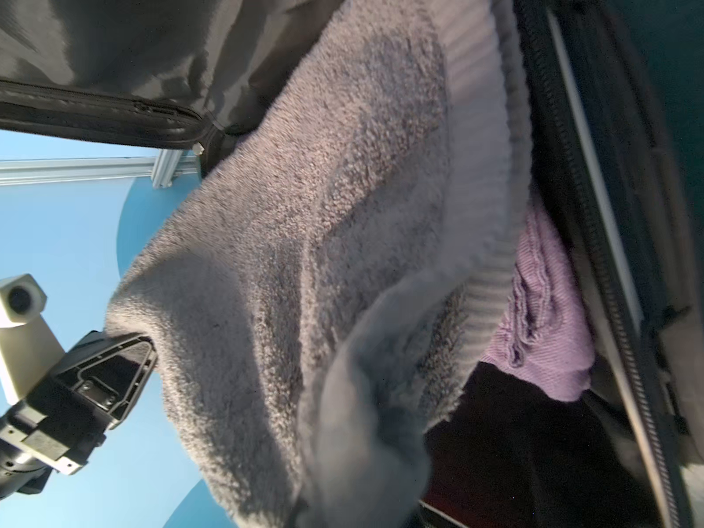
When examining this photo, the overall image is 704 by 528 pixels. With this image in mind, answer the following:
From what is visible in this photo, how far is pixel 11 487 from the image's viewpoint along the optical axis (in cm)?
24.1

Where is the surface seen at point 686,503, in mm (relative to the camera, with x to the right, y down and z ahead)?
(115, 78, 110)

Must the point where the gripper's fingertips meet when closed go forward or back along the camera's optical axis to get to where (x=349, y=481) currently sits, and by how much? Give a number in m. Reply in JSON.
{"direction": "back", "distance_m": 0.030}

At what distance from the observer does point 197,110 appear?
313mm

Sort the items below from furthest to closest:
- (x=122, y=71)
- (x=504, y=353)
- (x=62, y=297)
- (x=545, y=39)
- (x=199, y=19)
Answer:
1. (x=62, y=297)
2. (x=122, y=71)
3. (x=199, y=19)
4. (x=504, y=353)
5. (x=545, y=39)

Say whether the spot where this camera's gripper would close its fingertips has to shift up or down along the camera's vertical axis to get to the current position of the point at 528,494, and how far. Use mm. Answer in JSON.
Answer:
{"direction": "down", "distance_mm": 68}

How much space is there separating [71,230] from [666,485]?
0.864m

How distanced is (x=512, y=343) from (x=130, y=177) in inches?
32.27

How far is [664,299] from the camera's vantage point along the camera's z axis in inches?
4.31

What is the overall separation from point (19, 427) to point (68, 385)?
32mm

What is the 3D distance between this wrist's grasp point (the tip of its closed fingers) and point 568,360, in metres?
0.103

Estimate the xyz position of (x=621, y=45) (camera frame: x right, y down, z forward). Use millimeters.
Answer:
(95, -72, 104)

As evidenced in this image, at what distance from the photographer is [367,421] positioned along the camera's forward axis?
8.0 cm

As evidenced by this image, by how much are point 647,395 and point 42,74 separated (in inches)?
17.13

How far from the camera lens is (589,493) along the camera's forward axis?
0.143 metres

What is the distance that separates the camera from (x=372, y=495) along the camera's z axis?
0.207 ft

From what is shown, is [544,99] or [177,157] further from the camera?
[177,157]

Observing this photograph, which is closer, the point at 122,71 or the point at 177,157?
the point at 122,71

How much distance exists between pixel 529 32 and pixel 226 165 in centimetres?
17.4

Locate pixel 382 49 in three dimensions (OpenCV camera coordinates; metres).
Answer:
(0.011, -0.073, 0.104)

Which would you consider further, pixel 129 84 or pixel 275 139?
pixel 129 84

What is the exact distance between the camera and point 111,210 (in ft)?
2.113

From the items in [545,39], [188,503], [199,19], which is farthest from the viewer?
[188,503]

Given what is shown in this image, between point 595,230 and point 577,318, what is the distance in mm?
40

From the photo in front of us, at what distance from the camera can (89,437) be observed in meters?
0.229

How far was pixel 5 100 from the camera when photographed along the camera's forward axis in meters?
0.248

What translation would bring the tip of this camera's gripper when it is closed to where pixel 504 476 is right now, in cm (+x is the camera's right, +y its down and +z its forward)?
(9.1, 6.8, 8.1)
